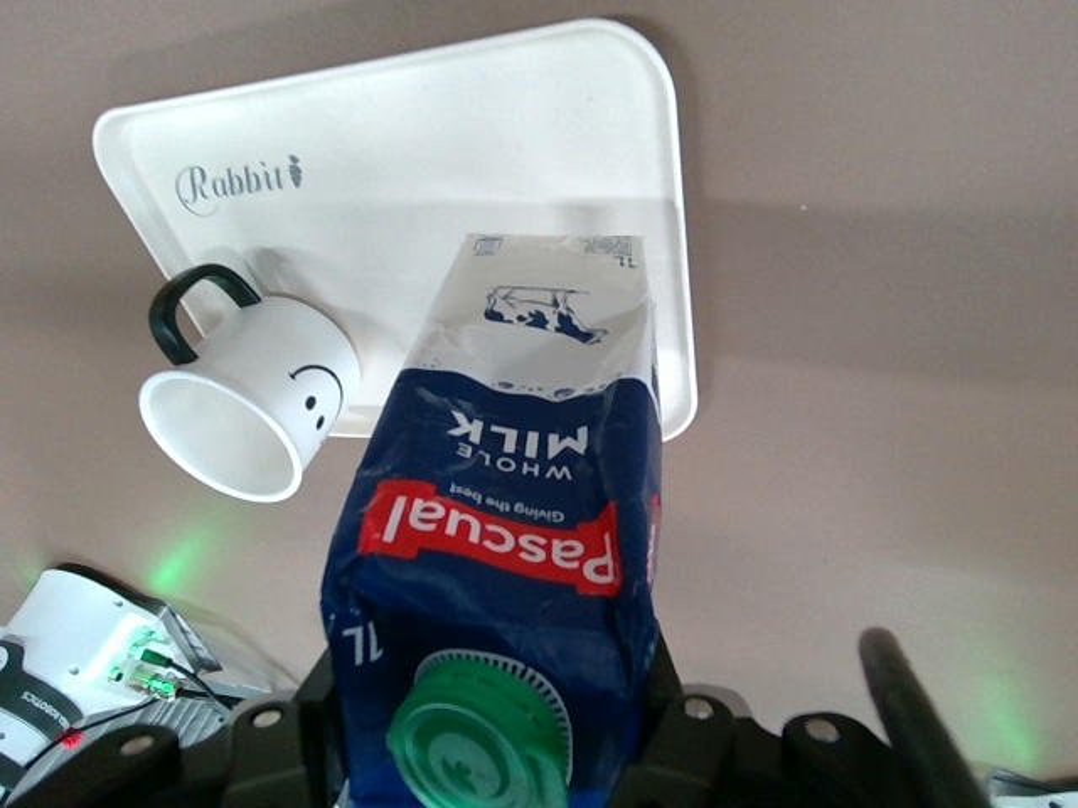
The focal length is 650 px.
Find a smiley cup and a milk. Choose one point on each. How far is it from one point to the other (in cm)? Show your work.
Smiley cup: at (270, 396), depth ≈ 33.4 cm
Milk: at (506, 505), depth ≈ 13.8 cm
Difference in the image plane ≈ 13.5 cm
Depth difference = 33.4 - 13.8 = 19.6 cm
Total distance = sqrt(difference in the image plane^2 + depth difference^2) = sqrt(13.5^2 + 19.6^2) = 23.8 cm
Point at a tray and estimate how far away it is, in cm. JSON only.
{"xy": [421, 152], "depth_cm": 30.9}
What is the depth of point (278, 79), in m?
0.303
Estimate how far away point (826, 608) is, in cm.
45.8
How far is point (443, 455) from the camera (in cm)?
15.0
